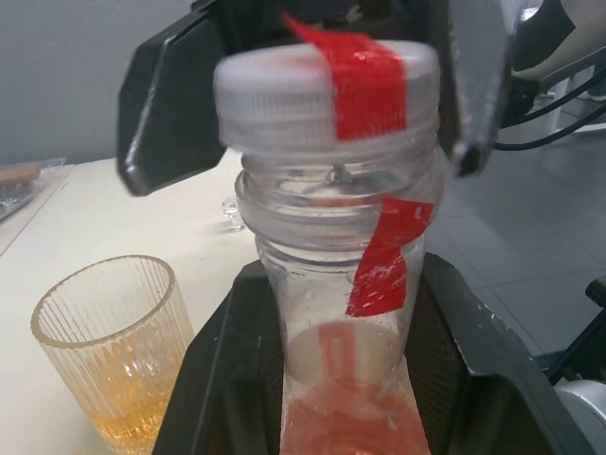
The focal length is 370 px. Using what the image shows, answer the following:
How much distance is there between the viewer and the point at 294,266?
0.062 meters

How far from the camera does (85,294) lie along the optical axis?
0.668 ft

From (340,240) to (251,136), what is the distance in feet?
0.067

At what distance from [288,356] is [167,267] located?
14.0cm

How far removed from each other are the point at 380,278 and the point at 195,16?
0.067 metres

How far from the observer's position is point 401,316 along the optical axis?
67 mm

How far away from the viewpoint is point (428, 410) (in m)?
0.066

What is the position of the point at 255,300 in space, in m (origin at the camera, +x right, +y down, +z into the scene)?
(-0.009, 0.014, 0.067)

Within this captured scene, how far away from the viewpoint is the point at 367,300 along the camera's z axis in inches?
2.45

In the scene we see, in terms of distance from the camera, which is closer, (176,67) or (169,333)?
(176,67)

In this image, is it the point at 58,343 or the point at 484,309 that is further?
the point at 58,343

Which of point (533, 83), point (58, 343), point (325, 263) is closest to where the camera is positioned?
point (325, 263)

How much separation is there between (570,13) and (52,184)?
61.8 centimetres

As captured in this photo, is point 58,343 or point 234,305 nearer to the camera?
point 234,305

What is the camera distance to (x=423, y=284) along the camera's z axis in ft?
0.222

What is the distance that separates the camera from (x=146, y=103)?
6.3cm

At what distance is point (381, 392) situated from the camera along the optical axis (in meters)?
0.077

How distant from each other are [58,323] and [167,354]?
5.6cm

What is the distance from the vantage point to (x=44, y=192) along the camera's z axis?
51.4 centimetres

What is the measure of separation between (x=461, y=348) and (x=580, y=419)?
31.9 cm

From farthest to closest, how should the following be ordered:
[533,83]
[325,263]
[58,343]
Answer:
1. [533,83]
2. [58,343]
3. [325,263]

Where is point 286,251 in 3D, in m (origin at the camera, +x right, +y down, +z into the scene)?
(-0.003, 0.004, 0.061)

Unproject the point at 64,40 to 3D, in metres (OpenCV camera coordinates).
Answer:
(-0.349, -0.269, 0.537)
